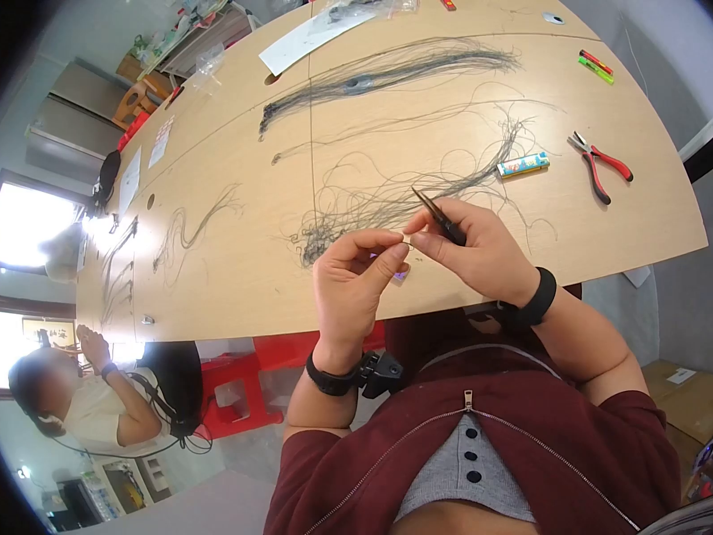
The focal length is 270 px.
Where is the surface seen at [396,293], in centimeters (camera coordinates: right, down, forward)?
(5.1, 3.3, 34.3)

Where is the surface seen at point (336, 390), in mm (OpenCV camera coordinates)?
(-23, 131, 273)

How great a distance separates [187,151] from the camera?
57.6 cm

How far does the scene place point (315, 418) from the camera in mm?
299

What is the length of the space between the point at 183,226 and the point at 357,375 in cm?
50.7

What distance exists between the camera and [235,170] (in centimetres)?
48.1

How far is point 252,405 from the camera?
1023 millimetres

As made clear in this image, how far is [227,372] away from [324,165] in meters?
1.07

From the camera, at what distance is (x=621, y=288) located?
0.62 meters

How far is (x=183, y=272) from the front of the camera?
0.50 m

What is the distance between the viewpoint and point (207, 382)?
1.11 metres

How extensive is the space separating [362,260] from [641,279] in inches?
41.35

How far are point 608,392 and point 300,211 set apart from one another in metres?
0.47

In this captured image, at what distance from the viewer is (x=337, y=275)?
0.733ft

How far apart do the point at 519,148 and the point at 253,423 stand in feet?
4.04

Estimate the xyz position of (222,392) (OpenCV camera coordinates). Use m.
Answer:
(-0.759, 0.676, 1.275)

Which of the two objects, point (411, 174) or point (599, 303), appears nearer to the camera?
point (411, 174)

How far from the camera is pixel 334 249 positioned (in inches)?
8.84

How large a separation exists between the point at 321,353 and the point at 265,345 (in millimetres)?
527
